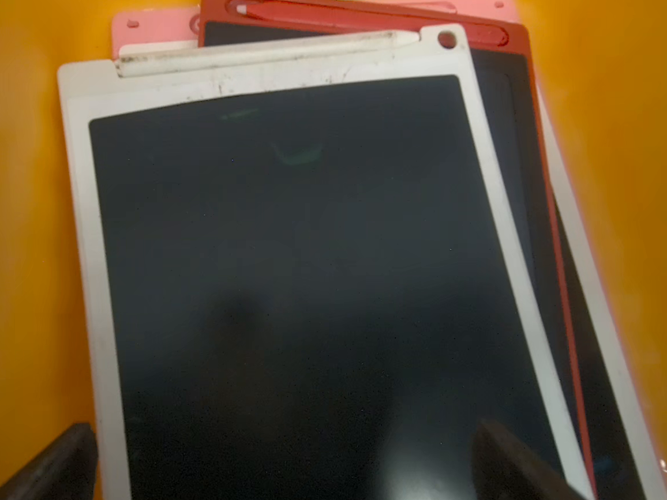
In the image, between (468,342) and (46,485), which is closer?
(46,485)

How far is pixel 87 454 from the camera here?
0.290 ft

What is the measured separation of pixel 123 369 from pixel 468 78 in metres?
0.15

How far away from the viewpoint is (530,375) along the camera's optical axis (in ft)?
0.47

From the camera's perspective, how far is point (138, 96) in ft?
0.39

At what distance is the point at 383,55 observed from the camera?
0.14 m

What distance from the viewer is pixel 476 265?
143mm

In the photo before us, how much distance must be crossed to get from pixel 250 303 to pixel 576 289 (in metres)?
0.13

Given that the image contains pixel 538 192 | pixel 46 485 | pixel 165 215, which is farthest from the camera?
pixel 538 192

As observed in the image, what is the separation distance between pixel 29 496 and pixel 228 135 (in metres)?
0.10

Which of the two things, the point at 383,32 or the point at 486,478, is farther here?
the point at 383,32

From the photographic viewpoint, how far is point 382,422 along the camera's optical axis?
0.417 feet

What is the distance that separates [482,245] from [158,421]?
0.12 m

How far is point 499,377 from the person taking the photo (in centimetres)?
13.9

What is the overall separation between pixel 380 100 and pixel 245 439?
11.5 centimetres

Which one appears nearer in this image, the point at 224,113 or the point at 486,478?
the point at 486,478

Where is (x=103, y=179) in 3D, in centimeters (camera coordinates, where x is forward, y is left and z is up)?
(11.4, 7.3, 2.1)

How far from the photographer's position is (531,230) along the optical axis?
15.9 cm

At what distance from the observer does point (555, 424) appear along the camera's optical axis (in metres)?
0.14

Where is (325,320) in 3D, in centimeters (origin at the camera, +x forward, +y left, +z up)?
(12.7, 0.3, -2.1)

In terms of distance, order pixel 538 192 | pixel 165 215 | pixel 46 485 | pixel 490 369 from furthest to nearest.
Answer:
1. pixel 538 192
2. pixel 490 369
3. pixel 165 215
4. pixel 46 485

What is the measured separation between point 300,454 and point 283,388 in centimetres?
1.8

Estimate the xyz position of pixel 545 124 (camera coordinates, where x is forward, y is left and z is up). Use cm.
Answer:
(18.8, -9.5, 5.5)
